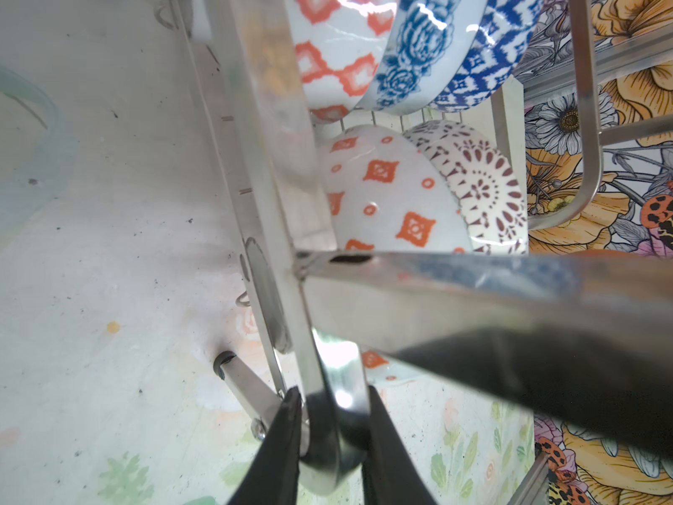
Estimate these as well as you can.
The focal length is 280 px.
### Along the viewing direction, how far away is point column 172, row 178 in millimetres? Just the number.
174

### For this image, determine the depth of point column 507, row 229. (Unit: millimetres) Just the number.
133

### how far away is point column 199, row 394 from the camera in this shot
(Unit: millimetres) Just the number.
186

